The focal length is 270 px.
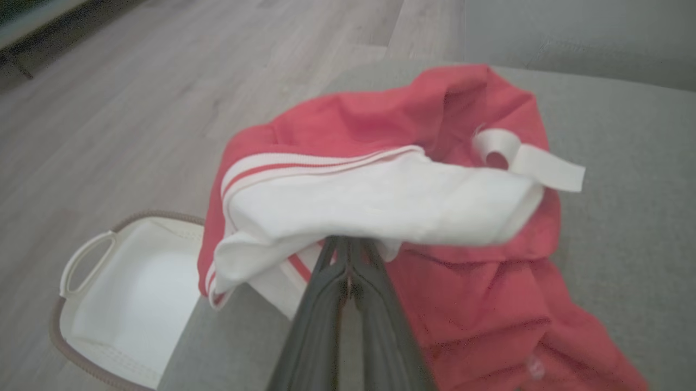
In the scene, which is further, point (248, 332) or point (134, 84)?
point (134, 84)

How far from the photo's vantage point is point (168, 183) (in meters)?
0.70

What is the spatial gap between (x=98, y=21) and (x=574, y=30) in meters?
2.10

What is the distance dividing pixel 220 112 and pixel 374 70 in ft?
2.38

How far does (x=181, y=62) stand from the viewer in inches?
41.29

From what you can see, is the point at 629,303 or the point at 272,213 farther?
the point at 629,303

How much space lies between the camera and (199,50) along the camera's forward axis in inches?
43.12

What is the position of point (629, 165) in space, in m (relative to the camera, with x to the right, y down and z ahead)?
(0.202, -0.030, 0.180)

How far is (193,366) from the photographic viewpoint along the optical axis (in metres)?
0.15

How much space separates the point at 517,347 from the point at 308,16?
4.861ft

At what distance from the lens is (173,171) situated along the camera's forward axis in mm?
725

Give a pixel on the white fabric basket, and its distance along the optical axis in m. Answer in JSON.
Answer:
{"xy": [141, 271], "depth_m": 0.455}

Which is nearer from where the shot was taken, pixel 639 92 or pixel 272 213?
pixel 272 213

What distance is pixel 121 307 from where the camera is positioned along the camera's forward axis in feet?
1.39

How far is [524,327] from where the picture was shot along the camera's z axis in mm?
110

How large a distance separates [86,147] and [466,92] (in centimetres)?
110.6

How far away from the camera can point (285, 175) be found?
111 mm

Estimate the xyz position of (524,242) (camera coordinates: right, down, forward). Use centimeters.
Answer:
(9.0, 1.8, 13.4)

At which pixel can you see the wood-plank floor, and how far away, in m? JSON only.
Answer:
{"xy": [135, 108], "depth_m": 0.894}
